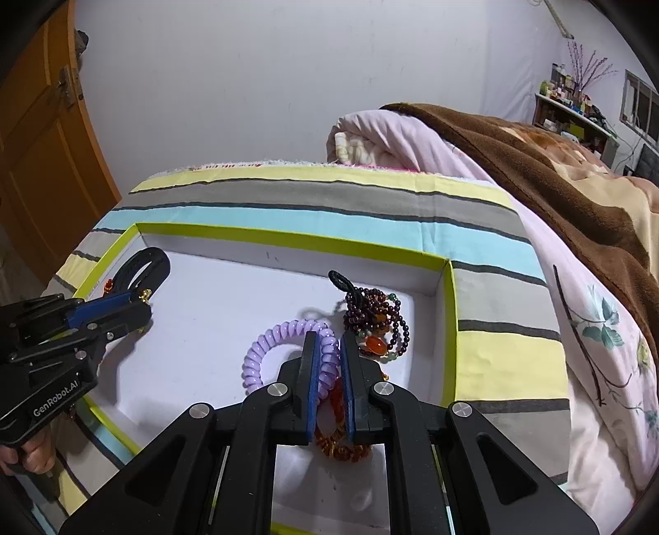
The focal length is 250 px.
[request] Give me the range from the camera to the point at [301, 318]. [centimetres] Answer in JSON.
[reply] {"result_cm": 15.3}
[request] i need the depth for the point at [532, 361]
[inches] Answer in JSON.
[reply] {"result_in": 4.5}
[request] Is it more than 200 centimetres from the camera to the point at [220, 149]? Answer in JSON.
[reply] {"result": false}
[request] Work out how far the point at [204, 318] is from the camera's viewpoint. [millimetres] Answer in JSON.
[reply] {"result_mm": 156}
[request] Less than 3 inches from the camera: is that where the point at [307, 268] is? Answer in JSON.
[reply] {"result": false}
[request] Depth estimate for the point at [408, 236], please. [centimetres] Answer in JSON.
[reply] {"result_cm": 19.7}
